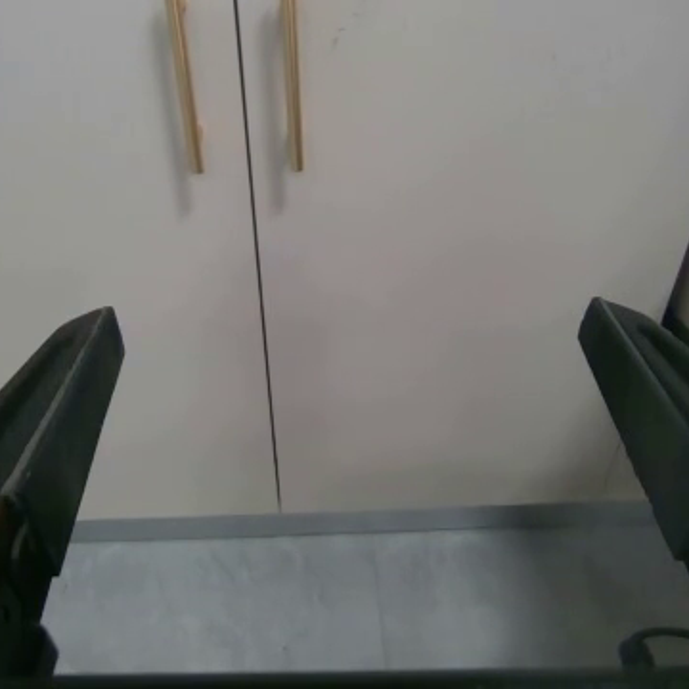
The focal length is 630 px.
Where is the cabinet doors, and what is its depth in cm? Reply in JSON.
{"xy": [466, 249], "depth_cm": 57.6}
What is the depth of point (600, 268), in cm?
58.9
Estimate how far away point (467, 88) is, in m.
0.493
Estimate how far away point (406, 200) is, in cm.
54.6
